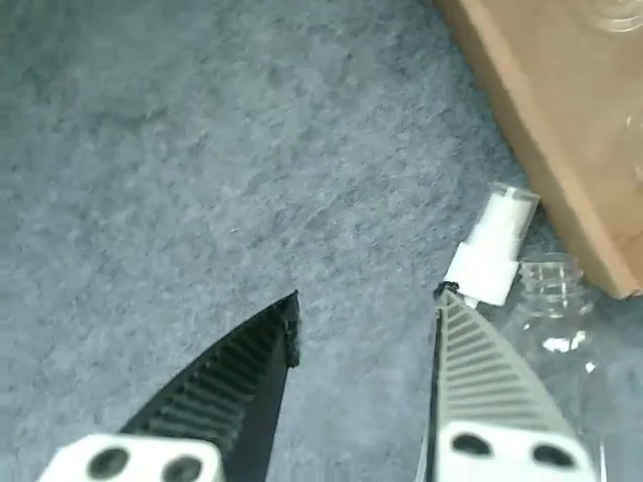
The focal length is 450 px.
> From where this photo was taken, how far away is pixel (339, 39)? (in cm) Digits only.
17.4
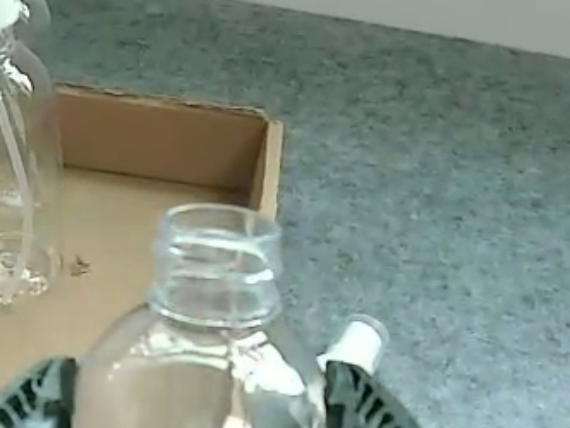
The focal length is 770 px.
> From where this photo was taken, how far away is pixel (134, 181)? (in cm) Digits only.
33.5
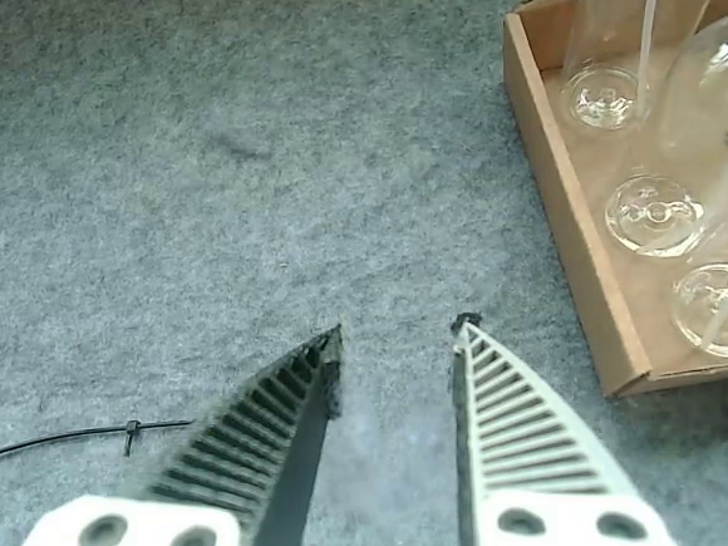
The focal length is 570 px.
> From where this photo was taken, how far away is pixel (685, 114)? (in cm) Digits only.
22.6
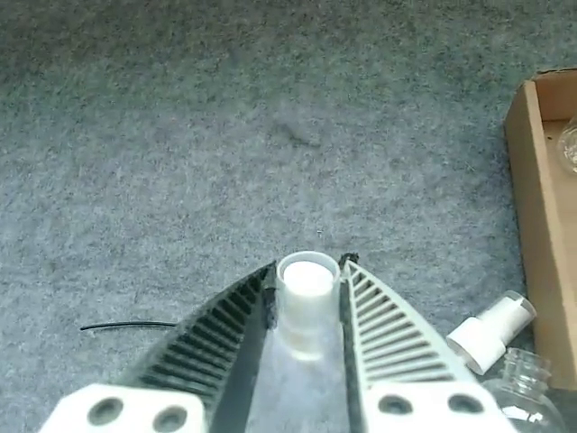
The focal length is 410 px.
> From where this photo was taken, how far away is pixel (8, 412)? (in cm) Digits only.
24.5
